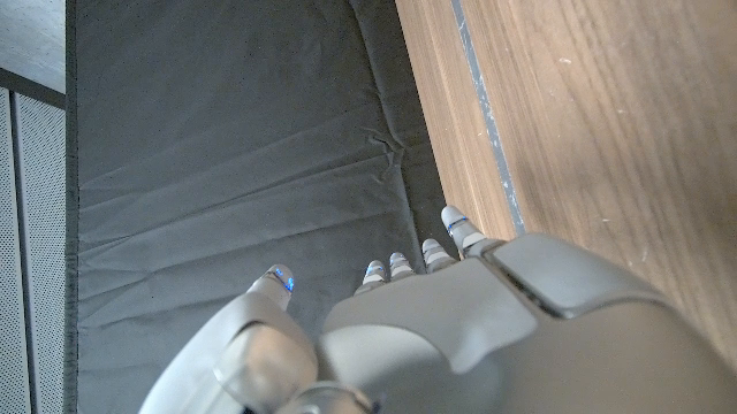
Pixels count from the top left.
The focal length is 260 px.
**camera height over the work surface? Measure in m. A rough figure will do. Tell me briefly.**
The camera is at 0.11 m.

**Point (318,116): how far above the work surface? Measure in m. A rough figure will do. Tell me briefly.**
It's 0.21 m up.

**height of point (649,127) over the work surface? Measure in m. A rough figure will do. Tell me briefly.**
It's 0.00 m up.

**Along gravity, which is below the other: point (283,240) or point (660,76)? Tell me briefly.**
Point (660,76) is lower.

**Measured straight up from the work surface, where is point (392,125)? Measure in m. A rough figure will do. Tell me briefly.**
Its height is 0.06 m.

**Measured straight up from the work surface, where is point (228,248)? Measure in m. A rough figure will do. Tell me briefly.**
It's 0.44 m up.

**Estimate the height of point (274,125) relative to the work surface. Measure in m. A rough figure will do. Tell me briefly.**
It's 0.30 m up.

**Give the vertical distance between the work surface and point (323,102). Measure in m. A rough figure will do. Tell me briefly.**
Its height is 0.19 m.

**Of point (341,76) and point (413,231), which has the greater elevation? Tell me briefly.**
Point (341,76) is higher.

